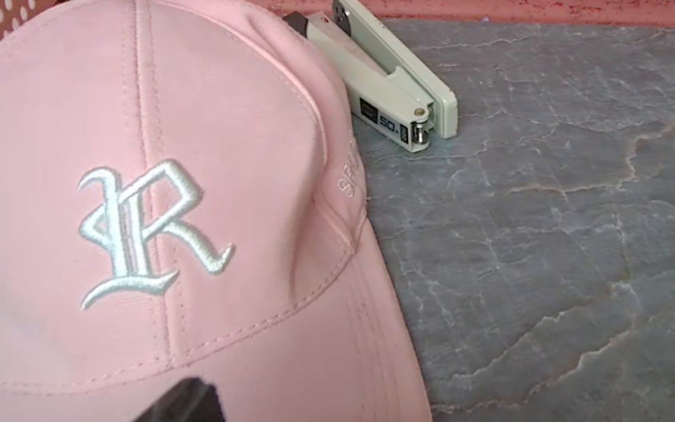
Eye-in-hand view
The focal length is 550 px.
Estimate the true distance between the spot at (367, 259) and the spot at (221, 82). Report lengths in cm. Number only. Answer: 9.9
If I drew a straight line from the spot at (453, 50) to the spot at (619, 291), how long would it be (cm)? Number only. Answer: 21.6
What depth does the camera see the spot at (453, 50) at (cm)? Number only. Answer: 40.1
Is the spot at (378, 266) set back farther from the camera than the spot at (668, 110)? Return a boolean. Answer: False
